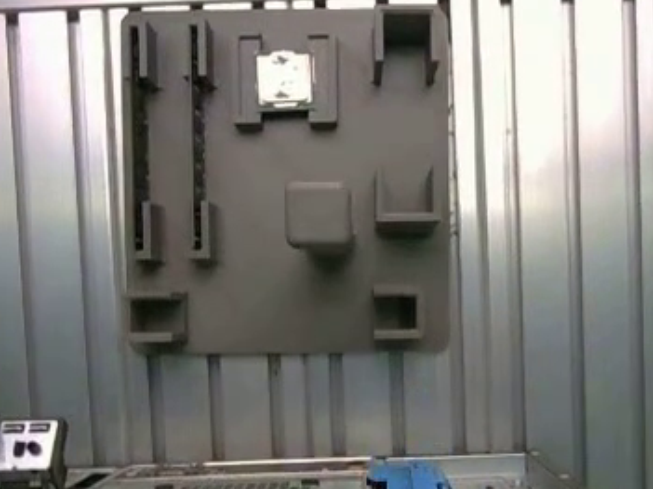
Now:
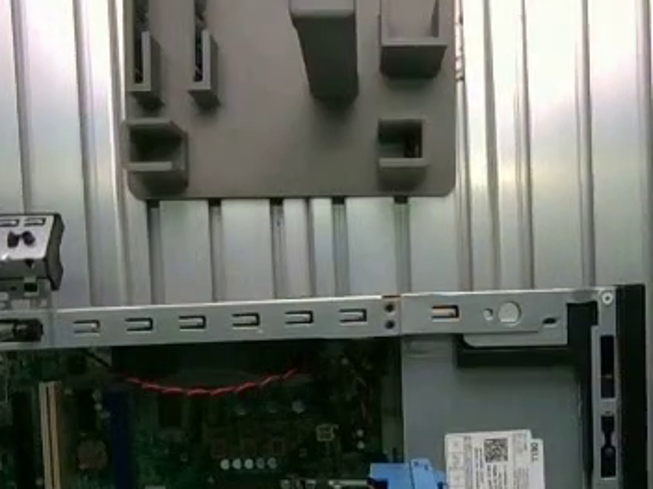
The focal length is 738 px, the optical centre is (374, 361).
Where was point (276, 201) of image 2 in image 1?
[273, 355]
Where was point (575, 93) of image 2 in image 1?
[567, 249]
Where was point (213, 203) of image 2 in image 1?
[211, 357]
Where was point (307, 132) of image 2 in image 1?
[304, 290]
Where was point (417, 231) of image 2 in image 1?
[412, 383]
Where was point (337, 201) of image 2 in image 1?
[334, 355]
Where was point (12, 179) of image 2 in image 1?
[15, 328]
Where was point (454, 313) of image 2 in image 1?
out of view
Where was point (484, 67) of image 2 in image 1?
[478, 220]
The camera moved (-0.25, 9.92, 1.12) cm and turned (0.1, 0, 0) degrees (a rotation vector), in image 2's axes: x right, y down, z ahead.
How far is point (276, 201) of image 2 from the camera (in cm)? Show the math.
Match in image 1: (273, 355)
Lens distortion: small
Without the rotation = (273, 355) rotated by (-0.1, 0, 0) degrees = (273, 356)
Parallax in y = 356 - 201 = 155 px
Pixels from centre = 356 - 361 = -5 px
Depth = (focal length · move down - pixels from centre · move ahead) / parallax = (738 · 9.92 - (-5) · 1.12) / 155 = (7320.96 - (-5.6)) / 155 = 7326.56 / 155 = 47.3 cm
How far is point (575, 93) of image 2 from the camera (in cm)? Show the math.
Match in image 1: (567, 249)
Lens distortion: small
Without the rotation = (567, 249) rotated by (-0.1, 0, 0) degrees = (567, 250)
Parallax in y = 250 - 93 = 157 px
Pixels from centre = 250 - 361 = -111 px
Depth = (focal length · move down - pixels from centre · move ahead) / parallax = (738 · 9.92 - (-111) · 1.12) / 157 = (7320.96 - (-124.32)) / 157 = 7445.28 / 157 = 47.4 cm
